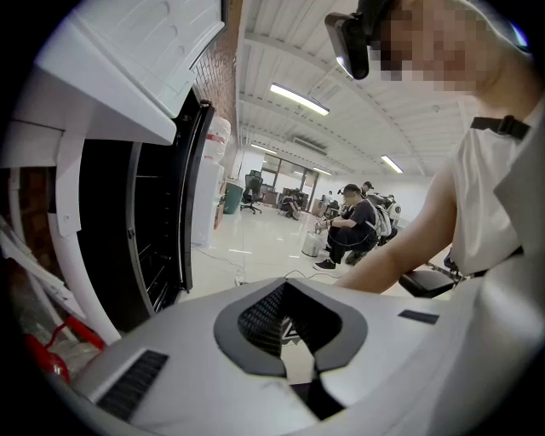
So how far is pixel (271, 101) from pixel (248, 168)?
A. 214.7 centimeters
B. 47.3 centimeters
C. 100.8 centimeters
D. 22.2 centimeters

A. 214.7 centimeters

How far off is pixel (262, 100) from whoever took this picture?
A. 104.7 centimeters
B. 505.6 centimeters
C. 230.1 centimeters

C. 230.1 centimeters

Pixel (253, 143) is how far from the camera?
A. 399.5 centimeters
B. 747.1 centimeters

A. 399.5 centimeters

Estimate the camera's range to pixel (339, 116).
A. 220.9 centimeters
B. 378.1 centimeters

A. 220.9 centimeters

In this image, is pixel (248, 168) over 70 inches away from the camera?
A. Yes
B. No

A. Yes

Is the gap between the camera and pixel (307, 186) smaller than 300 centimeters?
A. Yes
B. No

B. No

